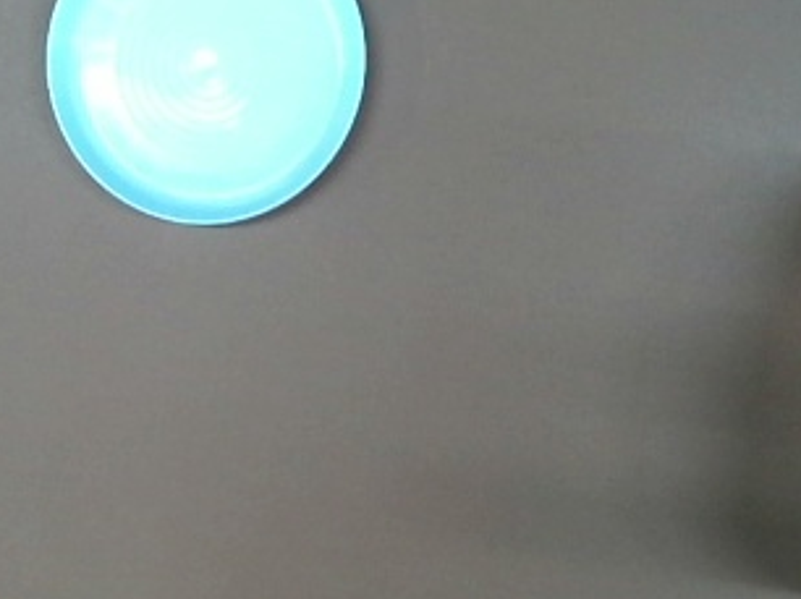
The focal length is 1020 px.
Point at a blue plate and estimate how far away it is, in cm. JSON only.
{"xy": [202, 53], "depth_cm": 59.3}
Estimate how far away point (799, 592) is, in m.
0.61
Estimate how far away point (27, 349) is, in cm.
63.3
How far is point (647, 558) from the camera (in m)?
0.61
